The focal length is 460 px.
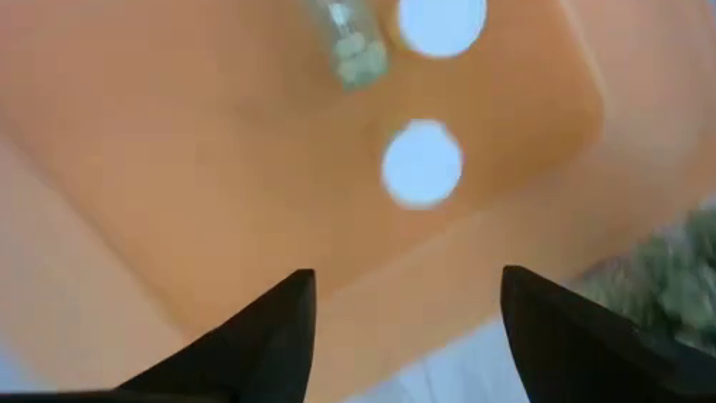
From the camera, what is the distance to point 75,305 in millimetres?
226

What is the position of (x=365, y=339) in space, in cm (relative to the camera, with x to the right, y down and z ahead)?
(0.4, 6.9, 23.2)

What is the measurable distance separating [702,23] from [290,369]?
223mm

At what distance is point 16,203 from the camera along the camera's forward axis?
0.213 metres

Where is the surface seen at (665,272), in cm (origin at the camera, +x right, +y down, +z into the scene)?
(10.1, 2.3, 14.8)

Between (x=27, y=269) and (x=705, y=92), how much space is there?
320mm

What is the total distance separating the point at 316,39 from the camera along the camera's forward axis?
0.196m

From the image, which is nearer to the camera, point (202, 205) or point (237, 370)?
point (237, 370)

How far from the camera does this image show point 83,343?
232mm

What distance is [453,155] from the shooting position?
0.151 metres

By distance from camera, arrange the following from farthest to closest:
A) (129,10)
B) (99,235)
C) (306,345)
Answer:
(99,235), (129,10), (306,345)

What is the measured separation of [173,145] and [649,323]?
19.6 centimetres

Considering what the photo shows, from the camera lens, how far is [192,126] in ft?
0.671

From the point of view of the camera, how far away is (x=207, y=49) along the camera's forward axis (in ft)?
0.644

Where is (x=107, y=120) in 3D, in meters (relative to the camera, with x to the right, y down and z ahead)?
(-0.107, -0.034, 0.203)

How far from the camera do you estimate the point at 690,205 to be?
21.6 centimetres

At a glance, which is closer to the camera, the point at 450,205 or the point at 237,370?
the point at 237,370

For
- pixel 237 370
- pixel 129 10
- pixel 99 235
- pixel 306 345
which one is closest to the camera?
pixel 237 370

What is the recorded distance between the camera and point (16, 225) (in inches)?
8.47

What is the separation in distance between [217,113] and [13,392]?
176 millimetres

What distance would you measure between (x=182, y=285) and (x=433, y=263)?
0.395ft

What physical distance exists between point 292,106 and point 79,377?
0.175m

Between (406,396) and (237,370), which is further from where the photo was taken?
(406,396)
